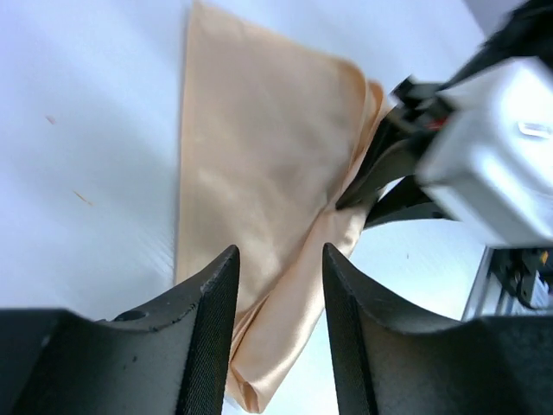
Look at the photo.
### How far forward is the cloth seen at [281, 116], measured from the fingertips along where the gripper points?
14.6 cm

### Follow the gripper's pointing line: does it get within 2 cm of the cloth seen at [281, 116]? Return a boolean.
false

